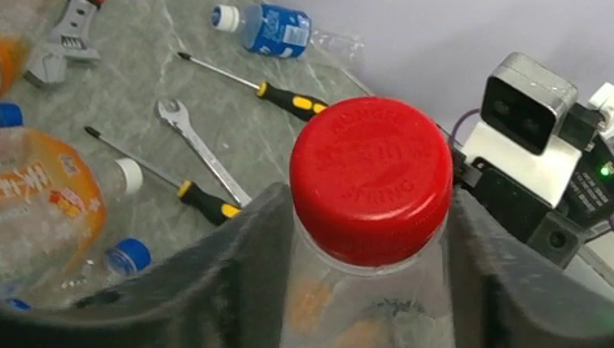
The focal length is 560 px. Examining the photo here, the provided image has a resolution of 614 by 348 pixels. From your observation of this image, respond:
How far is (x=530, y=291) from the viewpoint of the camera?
8.2cm

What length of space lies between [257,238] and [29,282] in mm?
338

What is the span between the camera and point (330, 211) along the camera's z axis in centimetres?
10.7

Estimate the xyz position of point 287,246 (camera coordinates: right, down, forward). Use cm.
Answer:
(-0.4, 1.8, 14.5)

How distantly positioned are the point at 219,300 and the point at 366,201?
0.031 metres

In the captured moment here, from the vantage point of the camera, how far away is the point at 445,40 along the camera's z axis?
2.549 ft

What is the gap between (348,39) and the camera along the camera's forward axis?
0.837 metres

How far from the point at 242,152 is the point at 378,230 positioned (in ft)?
1.720

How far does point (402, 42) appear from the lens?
31.67 inches

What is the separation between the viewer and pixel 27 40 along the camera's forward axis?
0.477 m

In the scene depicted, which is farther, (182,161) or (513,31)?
(513,31)

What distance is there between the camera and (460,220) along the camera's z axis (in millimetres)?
125

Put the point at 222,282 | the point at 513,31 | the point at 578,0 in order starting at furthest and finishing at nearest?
1. the point at 513,31
2. the point at 578,0
3. the point at 222,282

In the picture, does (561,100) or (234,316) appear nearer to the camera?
(234,316)

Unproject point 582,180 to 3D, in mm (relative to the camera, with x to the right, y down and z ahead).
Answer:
(166, 5, 318)

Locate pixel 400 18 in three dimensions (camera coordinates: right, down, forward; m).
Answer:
(0.135, -0.224, 0.785)

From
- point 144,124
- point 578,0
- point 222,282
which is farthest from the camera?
point 578,0

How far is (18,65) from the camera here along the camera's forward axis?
0.474 m

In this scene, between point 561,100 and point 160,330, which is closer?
point 160,330

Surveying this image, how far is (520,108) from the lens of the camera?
270 millimetres

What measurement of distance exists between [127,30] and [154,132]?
0.429 feet

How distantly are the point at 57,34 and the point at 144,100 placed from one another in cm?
9.7

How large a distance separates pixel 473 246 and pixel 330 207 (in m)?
0.031
